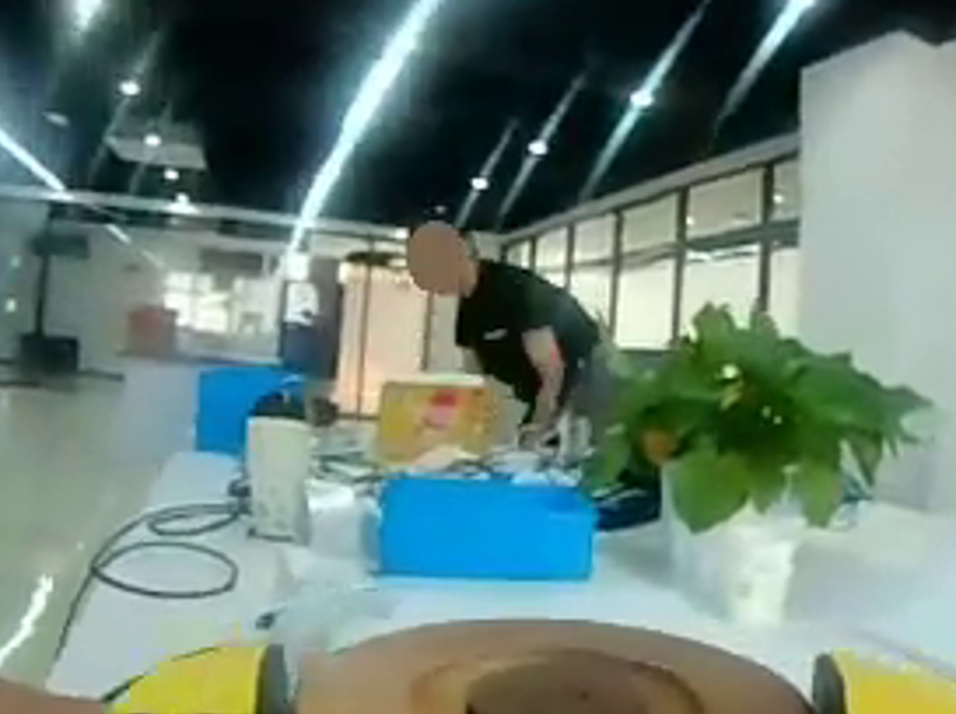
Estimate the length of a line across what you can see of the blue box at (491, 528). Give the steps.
Real size ≈ 21.6 cm
Endpoints: (379, 528), (593, 528)
Size in pixels = 593 - 379 = 214 px
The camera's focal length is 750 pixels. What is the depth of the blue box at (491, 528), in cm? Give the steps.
Depth = focal length × real size / size in pixels = 750 × 21.6 / 214 = 75.7 cm
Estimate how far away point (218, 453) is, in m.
1.25
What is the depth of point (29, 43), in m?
3.82
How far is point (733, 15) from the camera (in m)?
3.64
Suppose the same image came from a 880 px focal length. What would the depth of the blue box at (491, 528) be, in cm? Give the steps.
Depth = focal length × real size / size in pixels = 880 × 21.6 / 214 = 88.8 cm
